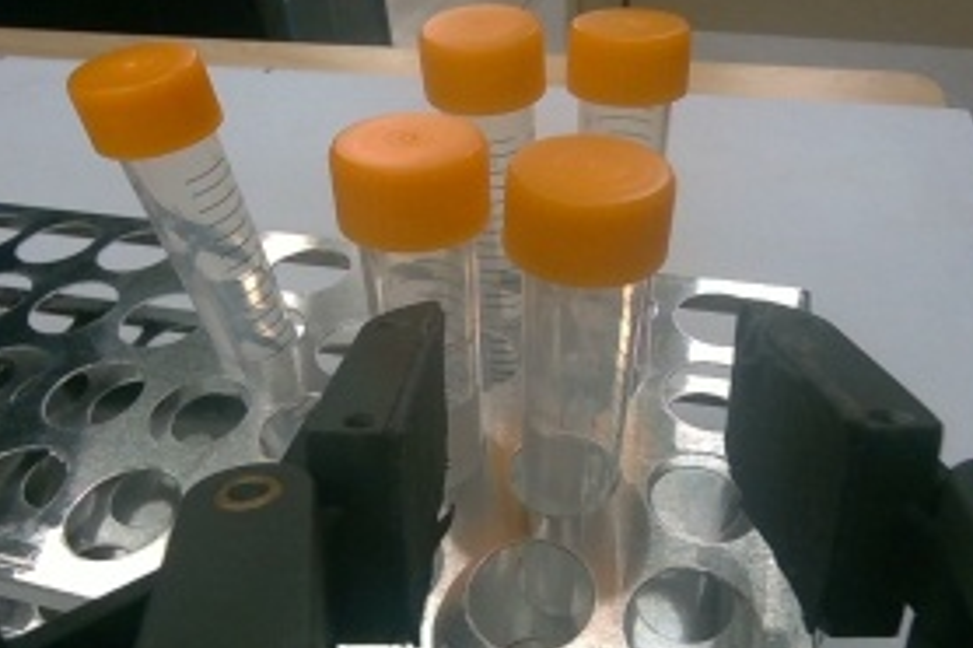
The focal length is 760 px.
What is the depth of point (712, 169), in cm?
35.7
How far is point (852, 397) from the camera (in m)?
0.078
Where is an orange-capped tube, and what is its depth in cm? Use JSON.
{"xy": [589, 211], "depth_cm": 8.8}
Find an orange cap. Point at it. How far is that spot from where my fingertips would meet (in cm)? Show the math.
Where the fingertips would meet: pixel (595, 416), depth: about 11.2 cm
Orange cap: pixel (141, 92), depth: about 11.5 cm
Ahead = object depth - fingertip depth = 11.5 - 11.2 = 0.3 cm
Right of the fingertips: about -6.8 cm
Down from the fingertips: about -4.9 cm
Distance = sqrt(ahead^2 + right^2 + down^2) = sqrt(0.3^2 + (-6.8)^2 + (-4.9)^2) = 8.4 cm
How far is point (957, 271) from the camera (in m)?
0.290
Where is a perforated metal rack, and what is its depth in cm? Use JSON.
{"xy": [19, 404], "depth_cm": 14.6}
